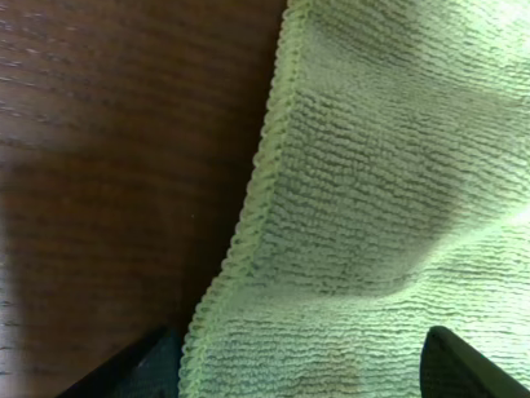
(1) Could you work out the full three-part move from my fingertips to the green cloth at (477, 202)? Use a full sentence.
Solution: Expressed in the hand's own frame, the displacement to the green cloth at (477, 202) is 0.05 m right, 0.02 m up and 0.04 m forward.
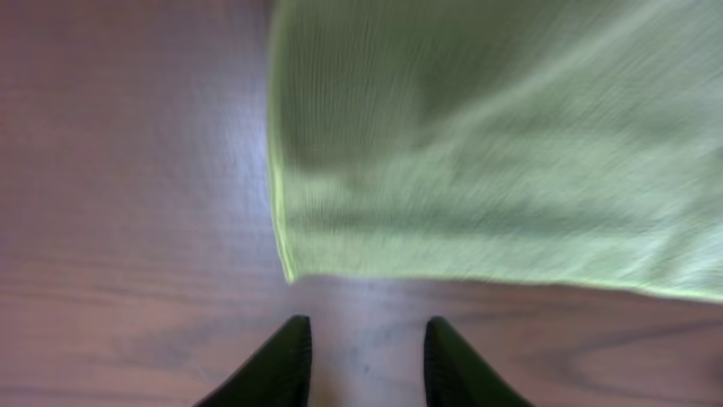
(2) Could you work out the full three-part move from my fingertips to the green cloth at (495, 128)? Use a full sentence.
Solution: Expressed in the hand's own frame, the displacement to the green cloth at (495, 128) is 0.04 m right, 0.04 m up and 0.05 m forward.
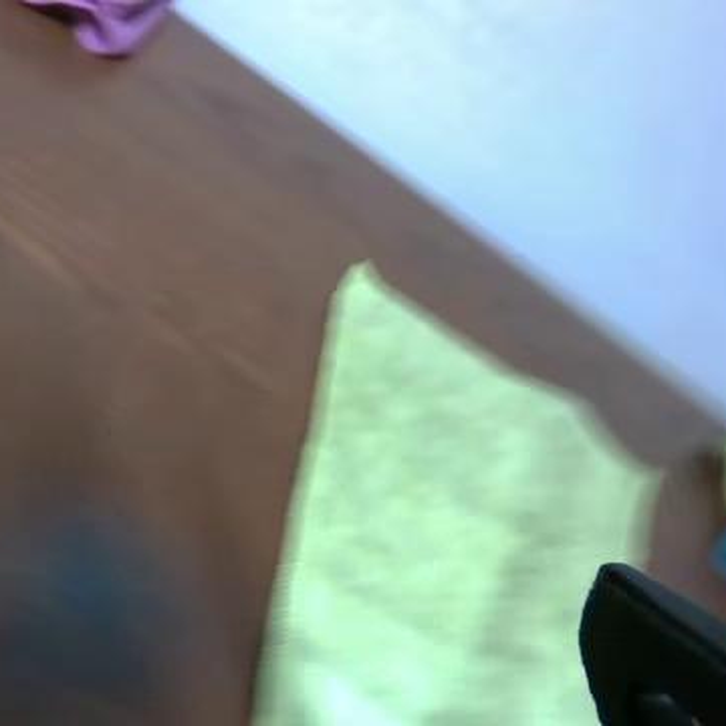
(3) Could you work out the full three-part move from my fingertips to the purple cloth at (117, 39)? Use a full sentence.
Solution: Expressed in the hand's own frame, the displacement to the purple cloth at (117, 39) is 0.10 m left, 0.08 m up and 0.40 m forward.
